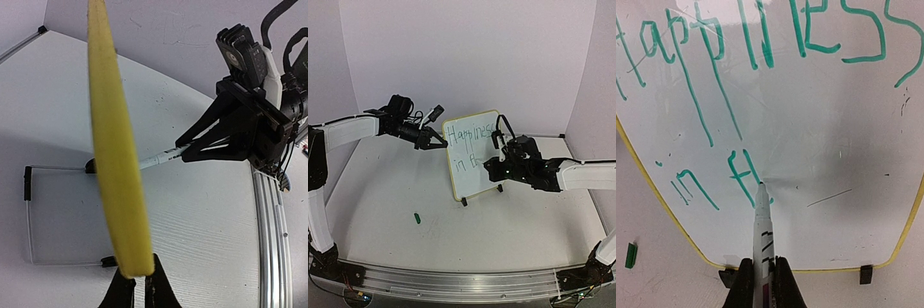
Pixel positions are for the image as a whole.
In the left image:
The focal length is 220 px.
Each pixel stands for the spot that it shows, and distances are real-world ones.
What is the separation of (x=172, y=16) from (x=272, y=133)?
0.51 metres

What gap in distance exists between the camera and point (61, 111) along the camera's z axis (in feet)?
1.33

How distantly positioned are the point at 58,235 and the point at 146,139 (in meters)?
0.26

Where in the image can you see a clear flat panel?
[54,215]

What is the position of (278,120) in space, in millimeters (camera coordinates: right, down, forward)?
(121, -31, 188)

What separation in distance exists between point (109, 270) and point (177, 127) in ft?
1.16

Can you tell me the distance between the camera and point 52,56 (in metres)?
0.50

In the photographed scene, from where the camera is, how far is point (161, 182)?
40.4 cm

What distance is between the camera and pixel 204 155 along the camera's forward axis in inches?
8.63

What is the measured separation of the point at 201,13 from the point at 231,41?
19.22 inches

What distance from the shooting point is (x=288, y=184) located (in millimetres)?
579

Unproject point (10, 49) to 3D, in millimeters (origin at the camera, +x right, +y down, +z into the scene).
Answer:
(-401, -297, 473)

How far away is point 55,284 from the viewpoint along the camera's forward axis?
23.3 cm

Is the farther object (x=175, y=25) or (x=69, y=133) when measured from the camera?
(x=175, y=25)

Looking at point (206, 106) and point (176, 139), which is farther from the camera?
point (206, 106)

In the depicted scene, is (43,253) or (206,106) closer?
(43,253)

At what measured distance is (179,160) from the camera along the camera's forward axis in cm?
45.7

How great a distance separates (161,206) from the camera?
0.37 metres
